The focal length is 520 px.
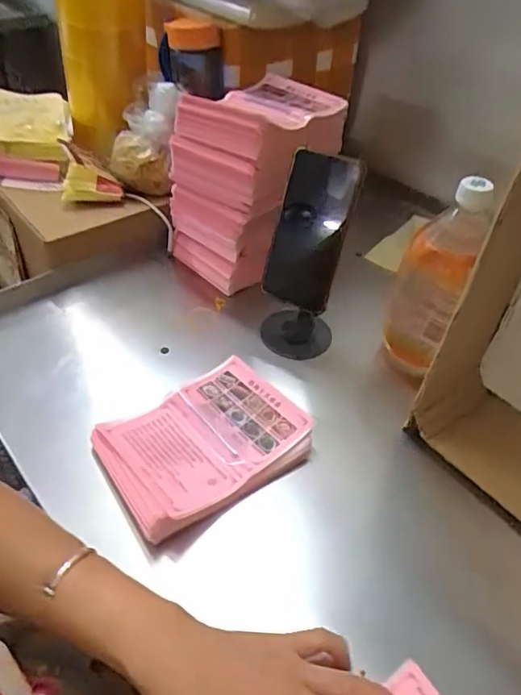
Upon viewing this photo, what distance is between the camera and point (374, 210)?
35.38 inches

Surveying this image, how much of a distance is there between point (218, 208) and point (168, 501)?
349mm

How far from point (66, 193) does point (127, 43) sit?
274 mm

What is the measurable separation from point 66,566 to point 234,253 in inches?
15.67

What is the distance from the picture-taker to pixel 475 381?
1.693ft

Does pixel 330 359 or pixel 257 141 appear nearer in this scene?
pixel 257 141

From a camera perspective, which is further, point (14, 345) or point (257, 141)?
point (14, 345)

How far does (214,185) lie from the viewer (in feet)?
1.939

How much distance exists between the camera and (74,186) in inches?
26.97

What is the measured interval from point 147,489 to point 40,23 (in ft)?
4.954

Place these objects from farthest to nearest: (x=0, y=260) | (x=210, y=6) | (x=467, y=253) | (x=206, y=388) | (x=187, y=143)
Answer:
(x=0, y=260) → (x=210, y=6) → (x=187, y=143) → (x=206, y=388) → (x=467, y=253)

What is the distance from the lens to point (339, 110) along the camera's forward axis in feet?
2.056

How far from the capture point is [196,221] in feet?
2.160

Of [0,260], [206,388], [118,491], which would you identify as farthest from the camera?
[0,260]

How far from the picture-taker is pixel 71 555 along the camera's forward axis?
36.4cm

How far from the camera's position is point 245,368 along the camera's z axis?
54.0cm

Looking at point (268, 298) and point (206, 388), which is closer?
point (206, 388)

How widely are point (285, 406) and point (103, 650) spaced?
25.3 cm

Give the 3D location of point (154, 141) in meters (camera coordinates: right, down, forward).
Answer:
(-0.139, -0.270, 0.680)

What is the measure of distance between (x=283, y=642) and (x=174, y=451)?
0.182 meters

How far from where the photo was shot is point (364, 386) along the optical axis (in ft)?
1.851

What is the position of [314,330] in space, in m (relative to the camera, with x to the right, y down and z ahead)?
(0.063, -0.020, 0.601)

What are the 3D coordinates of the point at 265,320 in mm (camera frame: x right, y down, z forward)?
(6, -33, 630)
